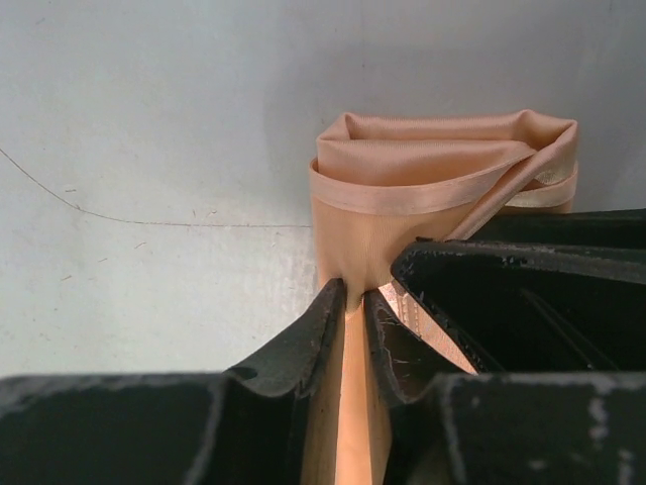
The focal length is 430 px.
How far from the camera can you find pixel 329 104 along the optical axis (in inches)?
5.45

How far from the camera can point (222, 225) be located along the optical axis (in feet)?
0.533

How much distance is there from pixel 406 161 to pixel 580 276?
0.186ft

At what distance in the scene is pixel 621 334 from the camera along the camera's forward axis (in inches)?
3.84

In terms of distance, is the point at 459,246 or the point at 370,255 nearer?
the point at 459,246

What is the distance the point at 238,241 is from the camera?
0.544 ft

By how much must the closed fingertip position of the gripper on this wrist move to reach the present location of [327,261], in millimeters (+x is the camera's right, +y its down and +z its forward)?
(-8, -12, 1)

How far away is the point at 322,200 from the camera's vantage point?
13.9 centimetres

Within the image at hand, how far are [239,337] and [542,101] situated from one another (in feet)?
0.487

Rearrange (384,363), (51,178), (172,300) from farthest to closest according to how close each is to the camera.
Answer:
1. (172,300)
2. (51,178)
3. (384,363)

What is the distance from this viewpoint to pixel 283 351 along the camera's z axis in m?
0.089

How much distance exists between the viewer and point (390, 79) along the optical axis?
0.134 metres

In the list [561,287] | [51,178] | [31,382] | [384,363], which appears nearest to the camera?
[31,382]

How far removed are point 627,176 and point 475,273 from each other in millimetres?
81

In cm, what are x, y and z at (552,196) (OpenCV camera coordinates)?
(7.5, -1.5, 13.7)

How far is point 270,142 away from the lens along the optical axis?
0.146 metres

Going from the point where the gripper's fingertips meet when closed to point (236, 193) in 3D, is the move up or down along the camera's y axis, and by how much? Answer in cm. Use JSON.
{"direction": "up", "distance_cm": 3.6}

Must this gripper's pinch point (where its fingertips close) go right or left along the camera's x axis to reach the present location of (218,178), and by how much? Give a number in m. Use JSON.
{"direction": "left", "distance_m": 0.046}

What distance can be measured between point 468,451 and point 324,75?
0.406 ft

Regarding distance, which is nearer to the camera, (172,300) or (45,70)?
(45,70)

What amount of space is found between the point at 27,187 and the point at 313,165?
10.1 centimetres

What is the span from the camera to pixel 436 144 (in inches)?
5.05

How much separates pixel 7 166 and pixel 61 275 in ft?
0.148

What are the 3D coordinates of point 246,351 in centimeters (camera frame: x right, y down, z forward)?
(-3.3, 4.8, 19.5)

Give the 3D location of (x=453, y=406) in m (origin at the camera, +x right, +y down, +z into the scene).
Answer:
(0.010, 0.013, 0.032)

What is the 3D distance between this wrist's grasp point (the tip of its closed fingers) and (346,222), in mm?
27
